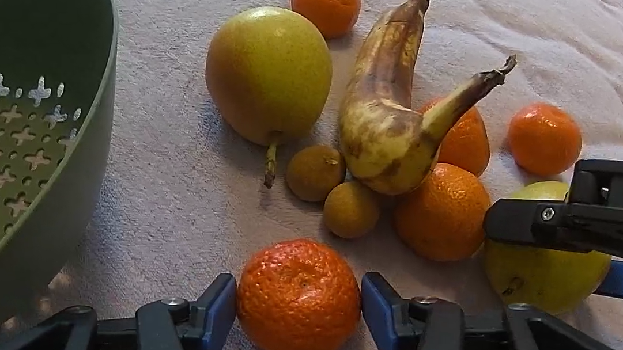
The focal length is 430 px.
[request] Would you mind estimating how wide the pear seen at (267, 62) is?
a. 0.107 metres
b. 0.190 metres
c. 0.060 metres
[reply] c
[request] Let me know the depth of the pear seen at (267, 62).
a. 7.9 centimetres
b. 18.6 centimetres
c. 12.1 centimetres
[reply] b
